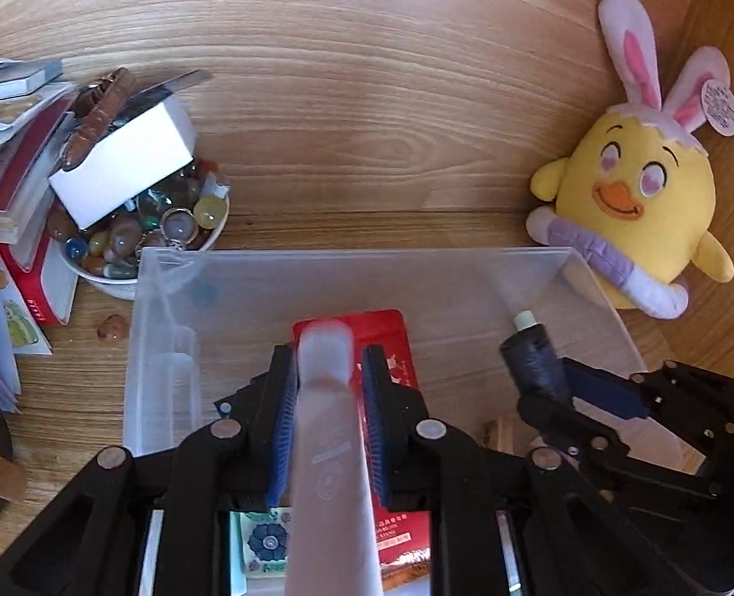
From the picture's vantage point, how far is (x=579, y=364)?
17.2cm

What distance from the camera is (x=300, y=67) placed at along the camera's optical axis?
20.1cm

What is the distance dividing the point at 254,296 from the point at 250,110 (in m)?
0.126

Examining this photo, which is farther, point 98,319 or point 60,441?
point 98,319

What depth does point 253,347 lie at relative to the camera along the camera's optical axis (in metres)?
0.209

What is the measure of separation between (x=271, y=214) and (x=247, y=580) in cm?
25.0

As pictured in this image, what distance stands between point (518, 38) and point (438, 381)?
0.250 metres

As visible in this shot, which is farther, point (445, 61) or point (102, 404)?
point (445, 61)

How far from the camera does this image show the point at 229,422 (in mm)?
82

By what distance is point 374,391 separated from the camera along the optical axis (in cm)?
10.2

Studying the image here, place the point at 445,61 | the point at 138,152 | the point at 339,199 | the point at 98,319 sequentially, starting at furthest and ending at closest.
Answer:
the point at 339,199, the point at 445,61, the point at 98,319, the point at 138,152

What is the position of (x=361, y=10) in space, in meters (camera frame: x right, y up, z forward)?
(0.001, 0.171, 0.179)

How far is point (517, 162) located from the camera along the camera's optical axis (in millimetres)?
321

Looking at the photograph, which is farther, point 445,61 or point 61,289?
point 445,61

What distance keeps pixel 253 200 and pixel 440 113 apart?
15.6 centimetres

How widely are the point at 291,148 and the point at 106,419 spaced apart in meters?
0.210

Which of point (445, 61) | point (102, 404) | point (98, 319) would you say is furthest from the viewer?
point (445, 61)

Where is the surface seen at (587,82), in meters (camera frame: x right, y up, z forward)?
(0.206, 0.186, 0.260)

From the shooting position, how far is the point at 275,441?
80 millimetres

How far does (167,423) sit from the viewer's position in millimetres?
141

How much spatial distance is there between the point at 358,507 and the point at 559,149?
356 mm

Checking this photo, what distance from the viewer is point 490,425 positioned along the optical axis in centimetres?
21.4

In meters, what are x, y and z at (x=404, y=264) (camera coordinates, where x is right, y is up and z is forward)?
(0.018, 0.016, 0.185)
